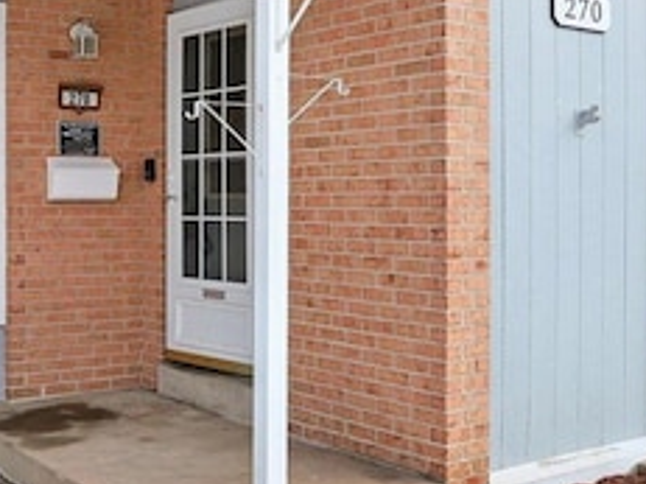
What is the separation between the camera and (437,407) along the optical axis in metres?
4.18

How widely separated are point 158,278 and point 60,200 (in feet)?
2.55

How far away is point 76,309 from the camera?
590 centimetres

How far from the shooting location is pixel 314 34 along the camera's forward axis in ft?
15.3

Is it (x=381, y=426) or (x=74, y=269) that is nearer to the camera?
(x=381, y=426)

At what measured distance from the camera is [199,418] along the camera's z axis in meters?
5.36

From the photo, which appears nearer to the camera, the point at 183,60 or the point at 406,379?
the point at 406,379

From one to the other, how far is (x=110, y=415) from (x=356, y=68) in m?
2.37

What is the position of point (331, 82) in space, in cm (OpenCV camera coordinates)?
(3, -72, 439)

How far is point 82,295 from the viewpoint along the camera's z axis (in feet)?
19.4

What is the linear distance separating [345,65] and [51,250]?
227 cm

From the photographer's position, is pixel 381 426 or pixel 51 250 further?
pixel 51 250

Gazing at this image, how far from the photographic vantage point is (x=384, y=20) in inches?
172

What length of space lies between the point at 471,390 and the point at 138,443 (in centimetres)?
168

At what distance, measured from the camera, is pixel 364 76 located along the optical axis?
447cm

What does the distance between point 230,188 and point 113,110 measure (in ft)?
3.21

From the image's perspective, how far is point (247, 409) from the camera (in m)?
5.26

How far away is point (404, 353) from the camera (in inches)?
170

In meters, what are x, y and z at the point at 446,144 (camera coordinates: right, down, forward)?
(0.51, -0.41, 4.10)

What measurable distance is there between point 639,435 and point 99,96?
3.58m

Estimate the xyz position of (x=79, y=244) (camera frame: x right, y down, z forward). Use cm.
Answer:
(-148, 1, 587)
